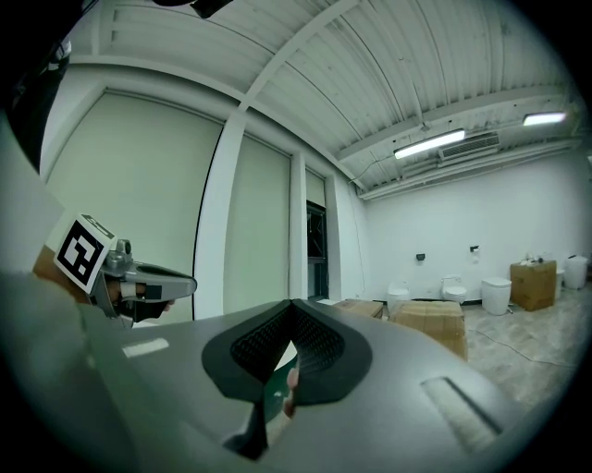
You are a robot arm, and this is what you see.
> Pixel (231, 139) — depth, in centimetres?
111.3 centimetres
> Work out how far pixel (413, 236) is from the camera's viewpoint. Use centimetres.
221.3 centimetres
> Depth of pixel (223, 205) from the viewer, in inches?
39.9 inches
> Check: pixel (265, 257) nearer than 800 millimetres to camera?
No
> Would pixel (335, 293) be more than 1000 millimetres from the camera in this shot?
Yes
